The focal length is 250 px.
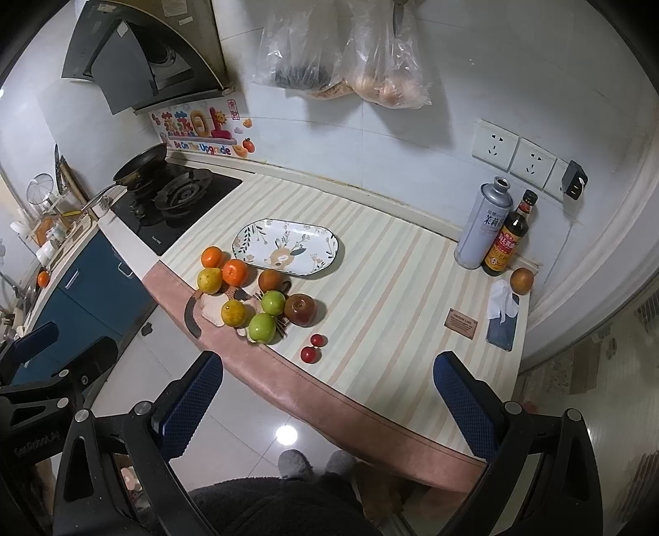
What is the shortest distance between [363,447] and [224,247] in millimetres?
604

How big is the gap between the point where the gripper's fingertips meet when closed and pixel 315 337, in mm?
374

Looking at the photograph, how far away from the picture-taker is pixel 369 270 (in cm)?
59.9

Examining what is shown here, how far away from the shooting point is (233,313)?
1.651 feet

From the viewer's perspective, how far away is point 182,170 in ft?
3.243

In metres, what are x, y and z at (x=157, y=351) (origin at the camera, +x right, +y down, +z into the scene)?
(-1.081, 0.448, 1.317)

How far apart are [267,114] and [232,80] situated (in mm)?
181

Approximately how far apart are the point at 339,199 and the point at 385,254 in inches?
9.76

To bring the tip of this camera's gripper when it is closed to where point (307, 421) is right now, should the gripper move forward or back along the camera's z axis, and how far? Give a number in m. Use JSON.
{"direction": "forward", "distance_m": 0.296}

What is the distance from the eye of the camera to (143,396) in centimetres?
114.1

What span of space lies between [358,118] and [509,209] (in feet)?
1.320

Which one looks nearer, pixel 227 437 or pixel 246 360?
pixel 246 360

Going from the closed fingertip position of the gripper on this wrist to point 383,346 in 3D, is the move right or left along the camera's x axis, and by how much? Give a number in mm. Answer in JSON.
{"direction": "right", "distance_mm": 110}

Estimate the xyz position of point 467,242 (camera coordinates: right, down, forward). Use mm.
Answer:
(329, -90, 531)

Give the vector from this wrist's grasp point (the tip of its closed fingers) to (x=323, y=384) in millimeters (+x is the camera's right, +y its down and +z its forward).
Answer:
(-8, 161, 332)

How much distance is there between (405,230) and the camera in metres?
0.665

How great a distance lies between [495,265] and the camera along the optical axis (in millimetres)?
532

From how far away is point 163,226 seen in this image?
761mm

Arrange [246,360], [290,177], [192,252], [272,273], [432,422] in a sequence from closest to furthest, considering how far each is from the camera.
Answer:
1. [432,422]
2. [246,360]
3. [272,273]
4. [192,252]
5. [290,177]

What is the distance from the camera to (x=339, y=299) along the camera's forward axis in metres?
0.560

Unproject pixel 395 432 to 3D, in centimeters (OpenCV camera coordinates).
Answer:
(12.3, 27.7, 39.6)

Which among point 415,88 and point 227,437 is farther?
point 227,437

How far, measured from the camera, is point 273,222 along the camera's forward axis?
679 millimetres

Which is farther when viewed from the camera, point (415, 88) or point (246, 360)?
point (246, 360)

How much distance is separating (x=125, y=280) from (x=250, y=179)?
106.5 centimetres

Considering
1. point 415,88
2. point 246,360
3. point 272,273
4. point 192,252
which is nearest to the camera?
point 415,88

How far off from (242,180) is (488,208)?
2.644 ft
